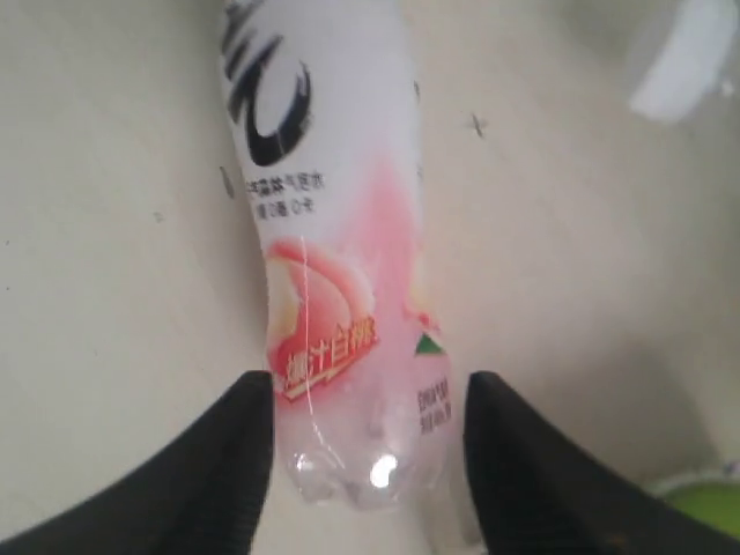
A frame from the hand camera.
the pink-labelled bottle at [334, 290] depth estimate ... 178 mm.
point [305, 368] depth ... 179 mm.
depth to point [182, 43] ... 240 mm.
